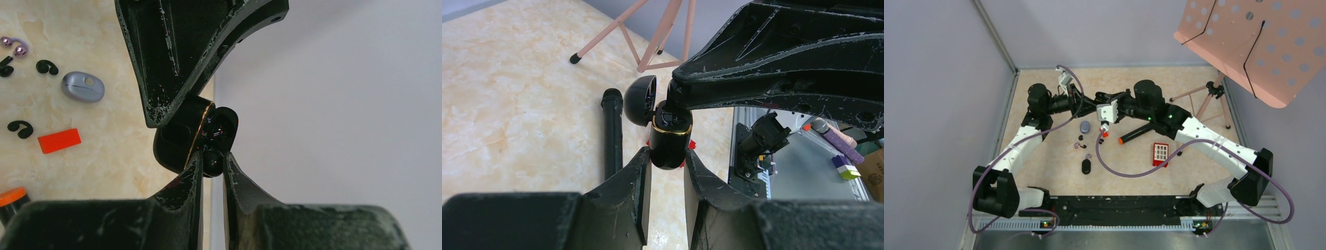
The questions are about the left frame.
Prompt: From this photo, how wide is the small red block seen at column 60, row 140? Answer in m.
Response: 0.026

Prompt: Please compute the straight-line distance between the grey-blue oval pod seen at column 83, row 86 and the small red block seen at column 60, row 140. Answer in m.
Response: 0.091

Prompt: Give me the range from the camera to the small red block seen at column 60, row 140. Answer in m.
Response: 0.338

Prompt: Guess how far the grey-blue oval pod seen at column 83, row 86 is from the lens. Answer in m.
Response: 0.356

